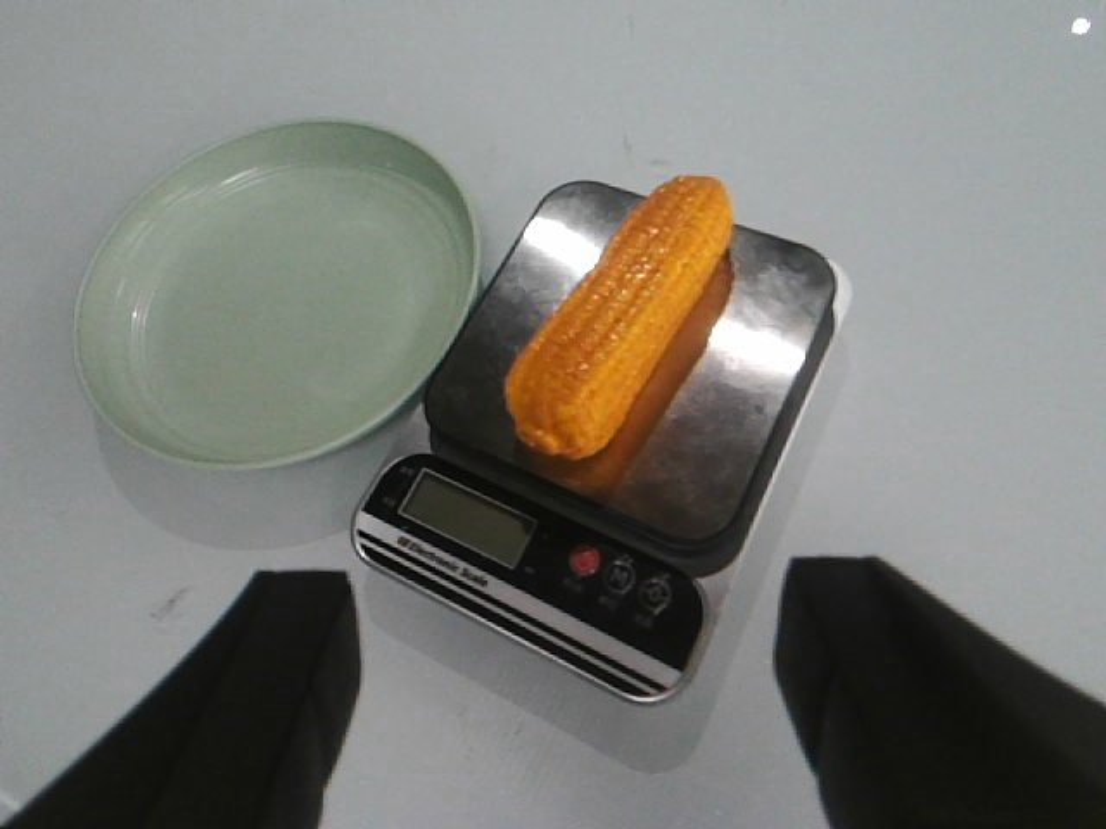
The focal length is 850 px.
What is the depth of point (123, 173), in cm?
49.1
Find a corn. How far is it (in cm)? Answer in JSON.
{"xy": [581, 370], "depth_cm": 30.1}
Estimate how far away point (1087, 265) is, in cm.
37.7
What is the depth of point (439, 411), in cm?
34.6
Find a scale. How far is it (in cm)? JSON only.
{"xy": [600, 560], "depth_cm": 32.4}
